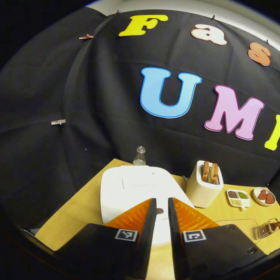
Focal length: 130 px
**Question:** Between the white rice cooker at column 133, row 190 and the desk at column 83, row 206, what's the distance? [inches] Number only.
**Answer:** 10.1

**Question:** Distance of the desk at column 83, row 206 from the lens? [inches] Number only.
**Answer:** 15.2

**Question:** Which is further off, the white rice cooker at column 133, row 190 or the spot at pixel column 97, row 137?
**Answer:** spot at pixel column 97, row 137

